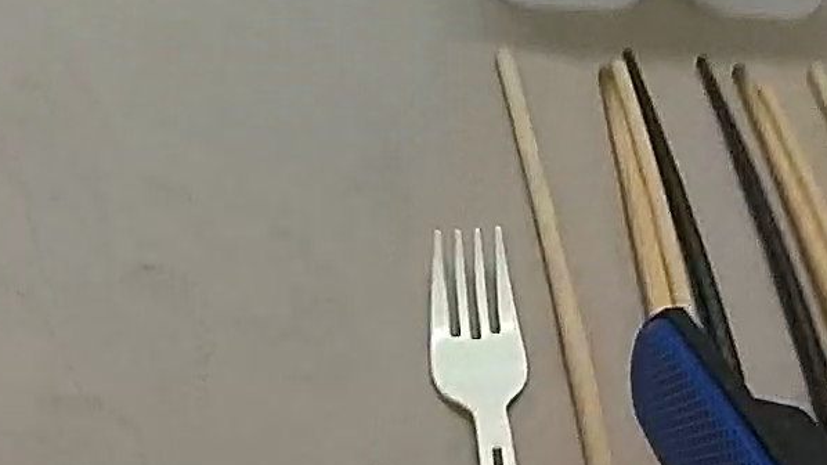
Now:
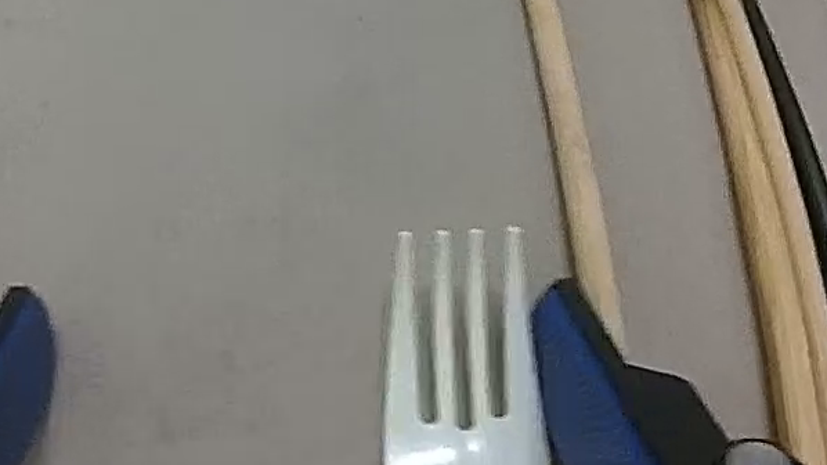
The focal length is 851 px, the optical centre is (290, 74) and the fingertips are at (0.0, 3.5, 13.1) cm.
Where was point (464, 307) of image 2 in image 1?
[472, 272]
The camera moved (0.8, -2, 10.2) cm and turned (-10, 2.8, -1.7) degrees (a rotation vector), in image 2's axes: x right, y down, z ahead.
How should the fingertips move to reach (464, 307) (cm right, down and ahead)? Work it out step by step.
Match in image 1: (472, 272)
Lens distortion: small
With the camera's turn undone = (472, 272) rotated by (10, -2.8, 1.7) degrees = (421, 123)
Disparity in y = 123 − 307 = -184 px
Pixels from centre = 123 − 74 = 49 px
Depth = (focal length × move down − pixels from centre × move ahead) / disparity = (851 × (-2) − 49 × 10.2) / (-184) = (-1702 − 499.8) / (-184) = -2201.8 / (-184) = 12.0 cm
Right of the camera ≈ 2.6 cm
Down from the camera ≈ 3.4 cm
Offset = (right, down, depth) − fingertips = (2.6, 3.4, 12.0) − (0.0, 3.5, 13.1) = (2.6, -0.1, -1.1) cm
If I closed now, would that point be between the fingertips? maybe
